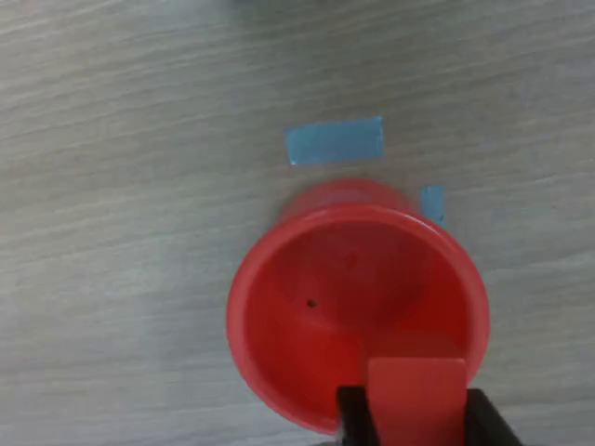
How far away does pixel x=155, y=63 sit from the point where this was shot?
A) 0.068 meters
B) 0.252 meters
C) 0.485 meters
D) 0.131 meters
B)

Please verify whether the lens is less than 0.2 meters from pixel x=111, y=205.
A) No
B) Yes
A)

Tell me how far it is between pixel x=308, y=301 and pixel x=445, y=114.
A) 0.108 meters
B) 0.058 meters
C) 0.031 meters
A)

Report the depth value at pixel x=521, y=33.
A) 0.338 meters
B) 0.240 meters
B)

